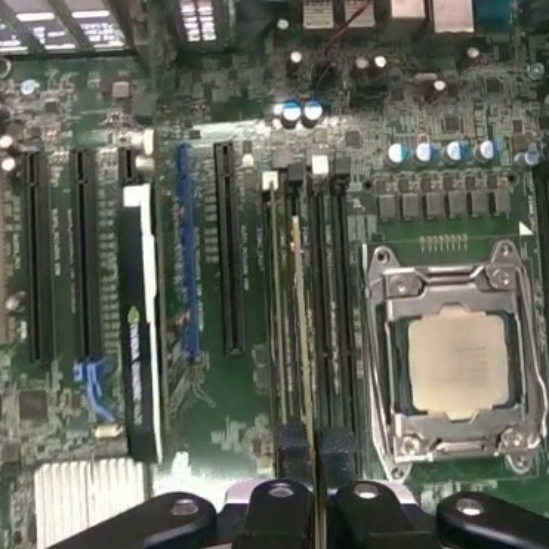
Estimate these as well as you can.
Operator: If I add a logo on one half, which half makes it overlap the CPU, right or left?
Robot: right
Operator: To blur out the CPU for privacy, which half of the image should I blur, right or left?
Robot: right
